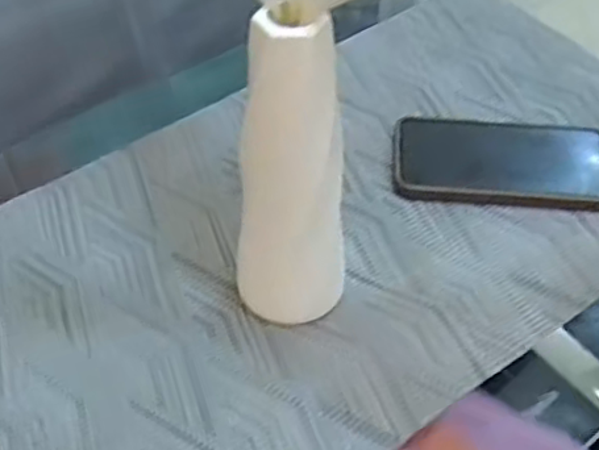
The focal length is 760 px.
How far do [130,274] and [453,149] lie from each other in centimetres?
26.5

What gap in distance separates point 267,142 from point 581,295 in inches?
9.78

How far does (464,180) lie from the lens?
1.919 ft

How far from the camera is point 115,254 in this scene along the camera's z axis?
1.753ft

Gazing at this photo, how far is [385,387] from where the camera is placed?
45.3cm

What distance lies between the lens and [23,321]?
0.49m

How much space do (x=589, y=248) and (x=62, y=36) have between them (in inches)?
21.56

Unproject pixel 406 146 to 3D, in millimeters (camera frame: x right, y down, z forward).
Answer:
(83, -61, 594)

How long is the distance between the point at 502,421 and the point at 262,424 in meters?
0.14

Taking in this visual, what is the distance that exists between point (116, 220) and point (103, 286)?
0.193ft

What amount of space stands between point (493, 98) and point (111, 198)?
1.074ft

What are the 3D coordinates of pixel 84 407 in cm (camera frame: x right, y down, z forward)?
(-12.7, 10.8, 45.1)

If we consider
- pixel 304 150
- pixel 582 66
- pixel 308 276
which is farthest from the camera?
pixel 582 66

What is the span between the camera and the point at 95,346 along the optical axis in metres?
0.48

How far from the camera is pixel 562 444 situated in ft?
1.48

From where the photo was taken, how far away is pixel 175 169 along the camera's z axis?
59.3cm

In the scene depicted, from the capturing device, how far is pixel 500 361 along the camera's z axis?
0.47m

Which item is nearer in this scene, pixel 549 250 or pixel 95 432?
pixel 95 432

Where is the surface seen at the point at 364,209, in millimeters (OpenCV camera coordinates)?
(48, -11, 568)

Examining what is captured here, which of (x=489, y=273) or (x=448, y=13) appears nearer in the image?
(x=489, y=273)

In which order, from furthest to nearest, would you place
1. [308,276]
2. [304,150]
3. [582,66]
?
[582,66] → [308,276] → [304,150]

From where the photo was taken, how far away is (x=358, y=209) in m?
0.57
